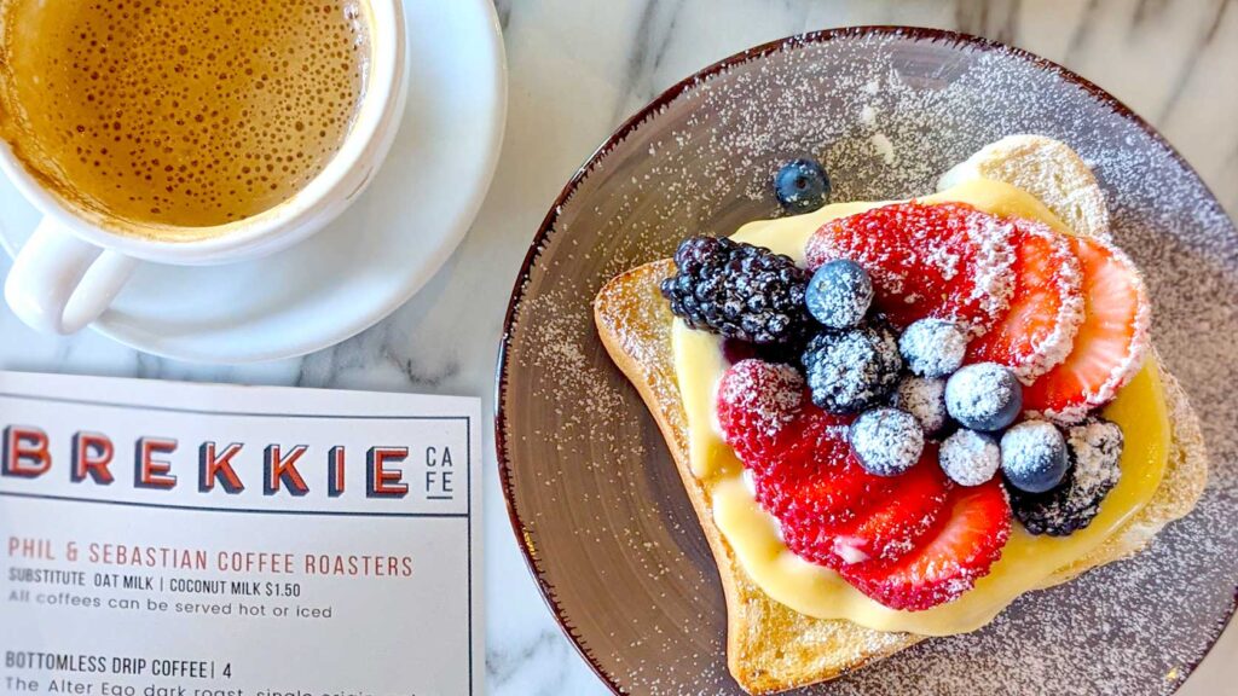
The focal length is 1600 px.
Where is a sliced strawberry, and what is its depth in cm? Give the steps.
Location: (925, 261)
Endpoints: (811, 237), (1010, 279)
Span in the image = √((1010 − 811)² + (279 − 237)²) = 203 px
True span ≈ 4.7 cm
Distance from the camera = focal length × true span ÷ span in the image = 1600 × 4.7 ÷ 203 = 37.0 cm
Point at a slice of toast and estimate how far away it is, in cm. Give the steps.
Location: (752, 612)
Endpoints: (677, 463), (1133, 552)
Span in the image = √((1133 − 677)² + (552 − 463)²) = 465 px
True span ≈ 11.4 cm
Distance from the camera = focal length × true span ÷ span in the image = 1600 × 11.4 ÷ 465 = 39.2 cm
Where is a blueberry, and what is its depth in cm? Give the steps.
Location: (983, 396)
Endpoints: (946, 394), (1022, 399)
Span in the image = √((1022 − 946)² + (399 − 394)²) = 76 px
True span ≈ 1.7 cm
Distance from the camera = focal length × true span ÷ span in the image = 1600 × 1.7 ÷ 76 = 35.8 cm
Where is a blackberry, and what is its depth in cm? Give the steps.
Location: (738, 291)
Endpoints: (675, 264), (808, 314)
Span in the image = √((808 − 675)² + (314 − 264)²) = 142 px
True span ≈ 3.2 cm
Distance from the camera = focal length × true span ÷ span in the image = 1600 × 3.2 ÷ 142 = 36.1 cm
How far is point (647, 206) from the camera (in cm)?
39.9
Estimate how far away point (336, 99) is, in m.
0.39
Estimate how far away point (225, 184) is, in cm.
38.3
